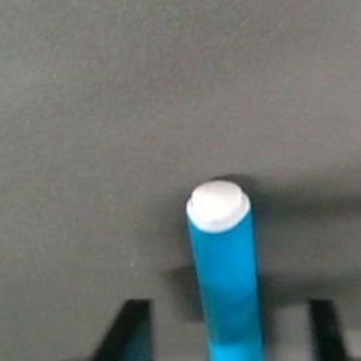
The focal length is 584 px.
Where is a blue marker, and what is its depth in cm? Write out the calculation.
Pixel: (229, 328)
Opposite edges: (209, 340), (262, 334)
Span in the image = sqrt((262 - 209)**2 + (340 - 334)**2) = 53 px
True span ~ 1.4 cm
Depth = focal length * true span / span in the image = 584 * 1.4 / 53 = 15.4 cm
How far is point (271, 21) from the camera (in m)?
0.114
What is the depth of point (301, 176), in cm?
13.2
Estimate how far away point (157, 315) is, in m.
0.159
